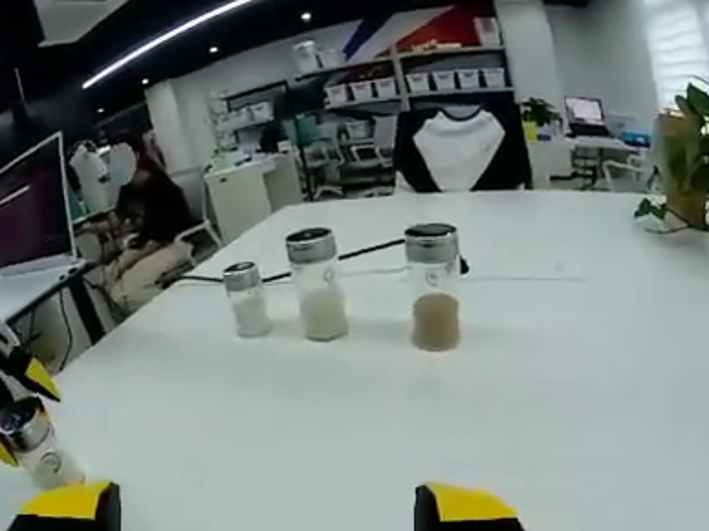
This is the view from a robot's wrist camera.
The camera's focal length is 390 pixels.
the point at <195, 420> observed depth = 33 centimetres
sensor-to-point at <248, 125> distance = 526 centimetres
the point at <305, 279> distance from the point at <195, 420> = 19 centimetres
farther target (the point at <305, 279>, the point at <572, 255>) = The point at <572, 255>
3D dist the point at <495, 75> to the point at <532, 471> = 493 centimetres
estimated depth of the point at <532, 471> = 24 centimetres
